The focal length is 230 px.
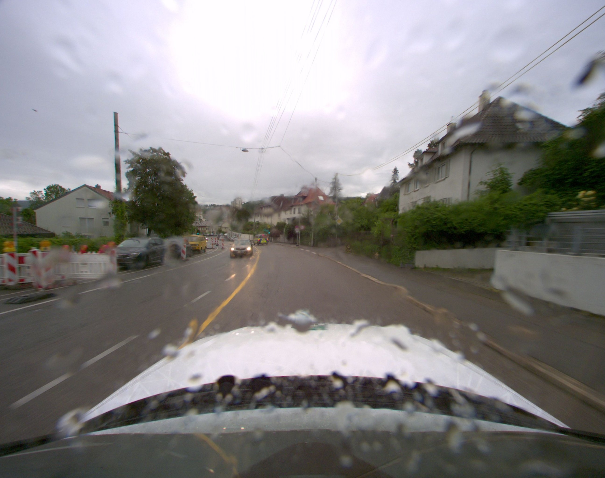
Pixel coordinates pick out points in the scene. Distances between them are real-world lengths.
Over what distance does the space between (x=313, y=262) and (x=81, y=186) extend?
3923cm

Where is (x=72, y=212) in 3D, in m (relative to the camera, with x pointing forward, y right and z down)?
(32.52, -33.67, -3.55)

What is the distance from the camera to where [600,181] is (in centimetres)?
1072

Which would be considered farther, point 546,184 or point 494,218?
point 546,184

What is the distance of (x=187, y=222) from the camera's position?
1494 inches

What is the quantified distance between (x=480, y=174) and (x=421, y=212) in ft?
28.6

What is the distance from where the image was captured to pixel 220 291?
649 centimetres

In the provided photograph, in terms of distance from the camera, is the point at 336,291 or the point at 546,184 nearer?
the point at 336,291

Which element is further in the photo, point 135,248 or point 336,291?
point 135,248

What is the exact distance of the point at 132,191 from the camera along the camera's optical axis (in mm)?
31708

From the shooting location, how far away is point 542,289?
4.99 meters

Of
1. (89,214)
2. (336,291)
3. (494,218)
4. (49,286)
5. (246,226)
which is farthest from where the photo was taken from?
(246,226)

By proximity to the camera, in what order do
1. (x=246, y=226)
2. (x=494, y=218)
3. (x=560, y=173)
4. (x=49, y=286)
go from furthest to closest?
(x=246, y=226), (x=560, y=173), (x=494, y=218), (x=49, y=286)

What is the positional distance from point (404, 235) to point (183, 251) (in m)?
14.3

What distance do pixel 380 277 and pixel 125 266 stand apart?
938cm

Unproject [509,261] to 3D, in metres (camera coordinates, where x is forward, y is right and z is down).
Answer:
(5.77, 5.17, 0.59)

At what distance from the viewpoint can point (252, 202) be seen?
42.3 metres

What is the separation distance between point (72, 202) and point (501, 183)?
4852 cm

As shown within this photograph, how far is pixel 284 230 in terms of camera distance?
5068cm

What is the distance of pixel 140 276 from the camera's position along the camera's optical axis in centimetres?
930

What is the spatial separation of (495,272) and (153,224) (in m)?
38.4

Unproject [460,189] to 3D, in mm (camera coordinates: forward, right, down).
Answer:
(15474, 10541, -3220)

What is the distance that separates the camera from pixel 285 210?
60.1 m
